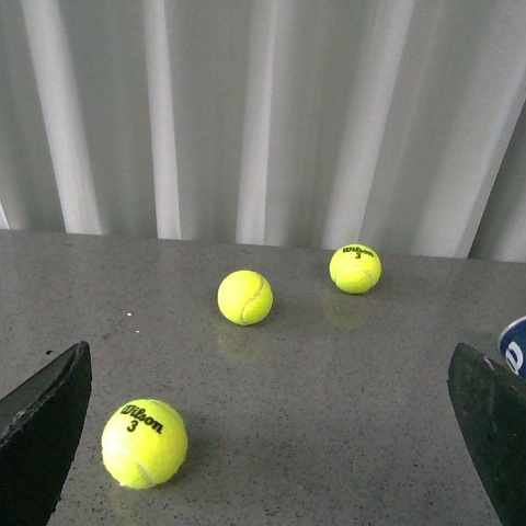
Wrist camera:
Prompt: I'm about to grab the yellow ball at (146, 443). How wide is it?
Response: 6.6 centimeters

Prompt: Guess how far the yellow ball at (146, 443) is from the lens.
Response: 32.1 centimeters

